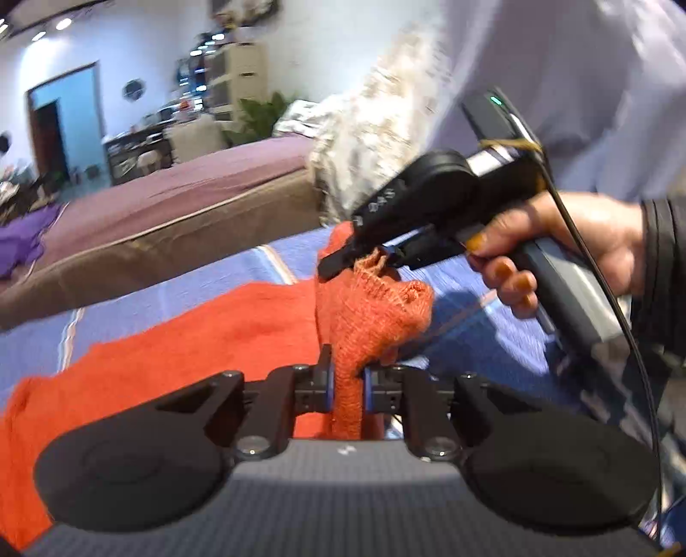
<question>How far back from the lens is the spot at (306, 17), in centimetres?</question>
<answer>137.3</answer>
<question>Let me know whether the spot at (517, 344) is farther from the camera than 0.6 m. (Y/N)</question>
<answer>N.</answer>
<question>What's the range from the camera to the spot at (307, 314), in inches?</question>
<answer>11.5</answer>
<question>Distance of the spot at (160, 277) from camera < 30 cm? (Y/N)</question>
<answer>N.</answer>
